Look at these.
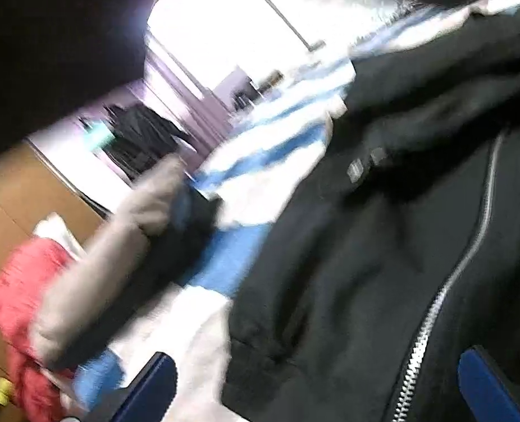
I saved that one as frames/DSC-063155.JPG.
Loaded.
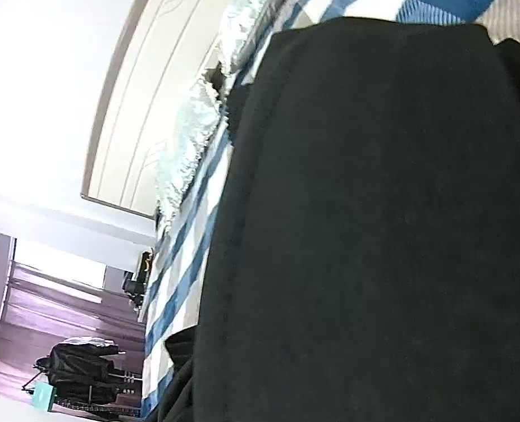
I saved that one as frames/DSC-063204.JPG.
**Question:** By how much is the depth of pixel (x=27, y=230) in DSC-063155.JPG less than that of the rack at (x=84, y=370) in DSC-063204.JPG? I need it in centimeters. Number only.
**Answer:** 53.4

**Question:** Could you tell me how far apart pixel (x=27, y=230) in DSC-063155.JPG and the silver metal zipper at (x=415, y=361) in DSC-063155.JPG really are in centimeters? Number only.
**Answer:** 227.3

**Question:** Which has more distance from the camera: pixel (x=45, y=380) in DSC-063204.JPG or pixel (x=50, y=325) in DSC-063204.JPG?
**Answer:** pixel (x=50, y=325) in DSC-063204.JPG

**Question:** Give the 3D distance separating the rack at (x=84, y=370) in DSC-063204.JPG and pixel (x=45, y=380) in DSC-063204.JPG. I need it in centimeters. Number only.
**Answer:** 41.3

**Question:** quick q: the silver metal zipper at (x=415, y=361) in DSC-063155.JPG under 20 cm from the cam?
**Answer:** yes

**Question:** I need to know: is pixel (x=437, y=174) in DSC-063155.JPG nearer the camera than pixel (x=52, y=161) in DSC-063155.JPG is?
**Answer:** yes

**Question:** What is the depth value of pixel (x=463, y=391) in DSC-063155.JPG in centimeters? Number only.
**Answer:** 8.6

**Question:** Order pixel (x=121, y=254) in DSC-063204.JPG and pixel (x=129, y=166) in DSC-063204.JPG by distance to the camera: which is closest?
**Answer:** pixel (x=129, y=166) in DSC-063204.JPG

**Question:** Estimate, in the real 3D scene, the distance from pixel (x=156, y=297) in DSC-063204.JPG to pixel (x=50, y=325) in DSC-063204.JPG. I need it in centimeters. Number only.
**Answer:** 313.4

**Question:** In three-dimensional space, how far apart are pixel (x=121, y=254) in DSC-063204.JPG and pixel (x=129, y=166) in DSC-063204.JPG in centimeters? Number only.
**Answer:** 74.2

